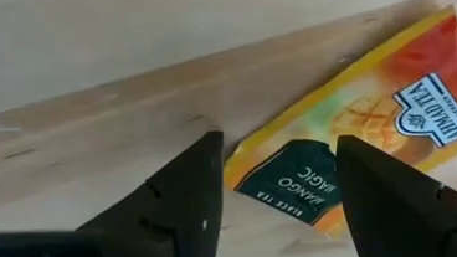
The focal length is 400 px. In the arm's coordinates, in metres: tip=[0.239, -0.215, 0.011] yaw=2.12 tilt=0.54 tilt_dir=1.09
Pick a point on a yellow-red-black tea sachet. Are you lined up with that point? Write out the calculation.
Yellow-red-black tea sachet: pixel (380, 122)
Where the gripper would land: (277, 136)
Error right in the picture ≈ 0.029 m
Error up in the picture ≈ 0.001 m
Picture right, in the arm's axes = (cos(yaw), sin(yaw)) = (cos(2.12), sin(2.12)) = (-0.522, 0.853)
Picture up, in the arm's axes = (-sin(yaw), cos(yaw)) = (-0.853, -0.522)
Move = error right * picture right + error up * picture up = 0.029 * (-0.522, 0.853) + 0.001 * (-0.853, -0.522) = (-0.016, 0.024) m
New position = tip + move = (0.239, -0.215) + (-0.016, 0.024) = (0.223, -0.191) m
Distance to move = sqrt((-0.016)^2 + 0.024^2) = 0.029 m
Lined up (within 0.02 m)? 0.029 >= 0.02, so no
